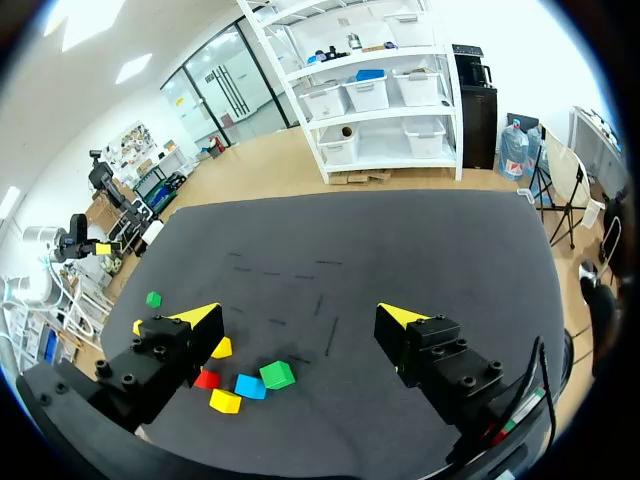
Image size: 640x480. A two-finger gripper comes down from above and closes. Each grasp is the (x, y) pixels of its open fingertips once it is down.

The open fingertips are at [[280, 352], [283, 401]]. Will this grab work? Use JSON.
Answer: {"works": true}

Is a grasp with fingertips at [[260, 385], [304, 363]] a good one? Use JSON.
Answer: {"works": false, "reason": "blocked"}

